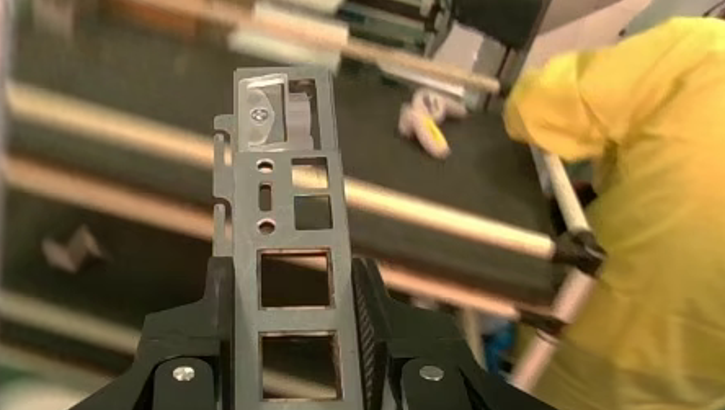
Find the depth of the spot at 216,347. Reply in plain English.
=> In this image, the depth of the spot at 216,347 is roughly 125 millimeters.
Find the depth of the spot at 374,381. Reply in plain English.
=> In this image, the depth of the spot at 374,381 is roughly 135 millimeters.
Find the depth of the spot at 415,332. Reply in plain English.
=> In this image, the depth of the spot at 415,332 is roughly 134 millimeters.
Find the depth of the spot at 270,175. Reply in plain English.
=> In this image, the depth of the spot at 270,175 is roughly 176 millimeters.
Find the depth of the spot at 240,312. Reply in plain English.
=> In this image, the depth of the spot at 240,312 is roughly 151 millimeters.
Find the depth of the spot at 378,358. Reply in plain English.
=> In this image, the depth of the spot at 378,358 is roughly 133 millimeters.
